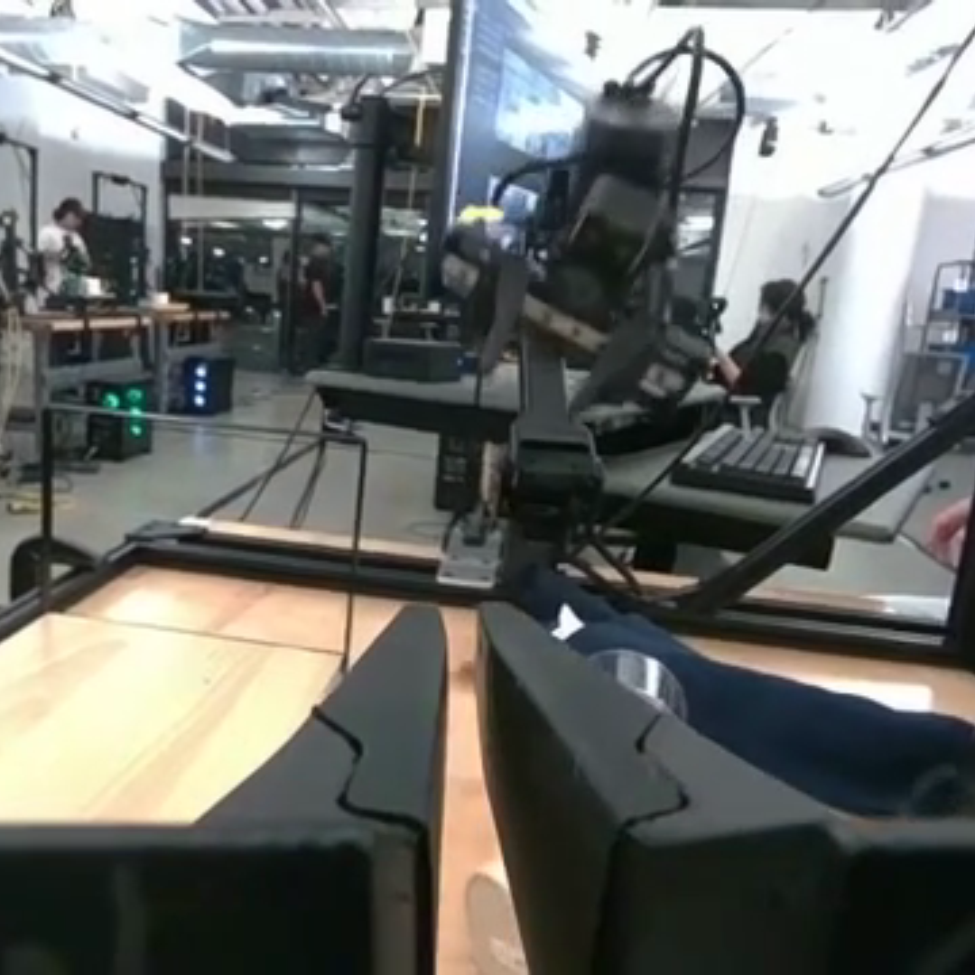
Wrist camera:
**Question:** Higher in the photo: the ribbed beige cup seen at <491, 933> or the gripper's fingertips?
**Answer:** The gripper's fingertips are higher in the photo.

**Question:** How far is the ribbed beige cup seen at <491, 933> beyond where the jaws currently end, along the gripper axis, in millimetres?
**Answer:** Ignoring sideways offset, the ribbed beige cup seen at <491, 933> is ahead of the fingertips along the approach axis by 168 mm.

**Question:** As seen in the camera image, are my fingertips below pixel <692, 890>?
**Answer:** No.

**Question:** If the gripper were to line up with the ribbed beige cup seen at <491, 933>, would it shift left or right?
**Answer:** In the photo, the ribbed beige cup seen at <491, 933> is found to the right of the gripper.

